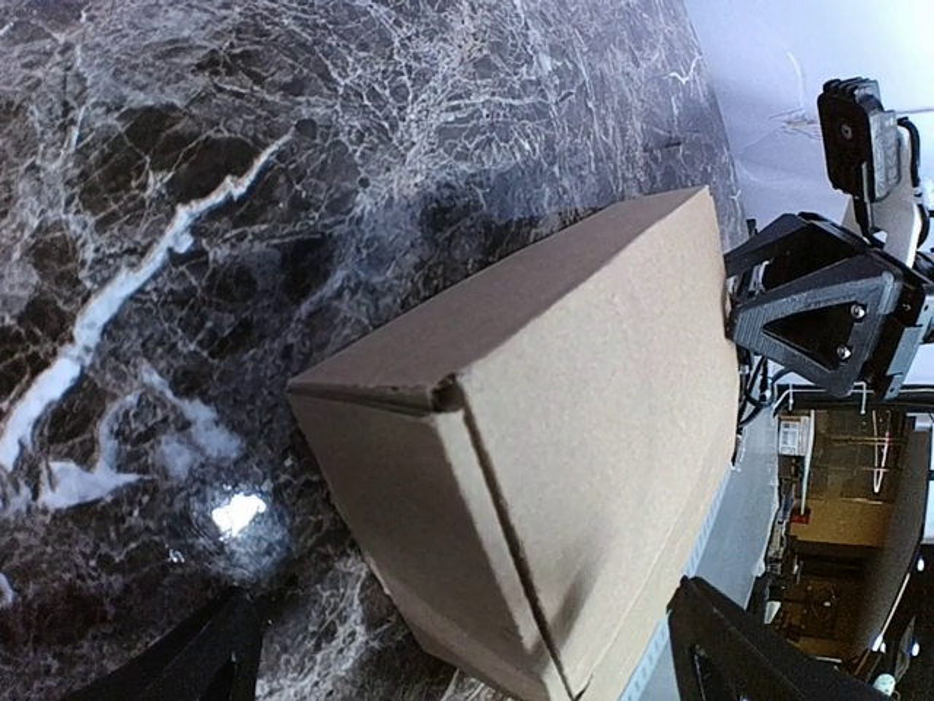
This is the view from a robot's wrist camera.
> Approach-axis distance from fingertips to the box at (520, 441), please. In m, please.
0.006 m
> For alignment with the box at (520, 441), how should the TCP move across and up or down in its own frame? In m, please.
right 0.008 m; up 0.040 m
